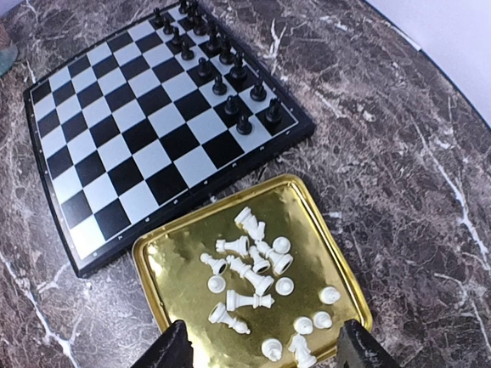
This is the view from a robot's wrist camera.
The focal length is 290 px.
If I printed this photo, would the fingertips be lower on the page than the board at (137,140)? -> Yes
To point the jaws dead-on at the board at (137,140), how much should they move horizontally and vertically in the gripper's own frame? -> 131 mm to the left, then 11 mm up
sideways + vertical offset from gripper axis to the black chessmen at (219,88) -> 49 mm to the left, then 55 mm up
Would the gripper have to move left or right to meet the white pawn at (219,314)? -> Left
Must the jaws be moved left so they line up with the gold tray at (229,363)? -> Yes
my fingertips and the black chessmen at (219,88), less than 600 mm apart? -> Yes
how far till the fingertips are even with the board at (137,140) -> 208 mm
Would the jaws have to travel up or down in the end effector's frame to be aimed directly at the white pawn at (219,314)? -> Down
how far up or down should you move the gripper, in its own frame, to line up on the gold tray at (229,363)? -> 153 mm down
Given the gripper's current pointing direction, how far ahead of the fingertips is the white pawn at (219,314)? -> 96 mm
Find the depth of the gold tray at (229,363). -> 228 mm
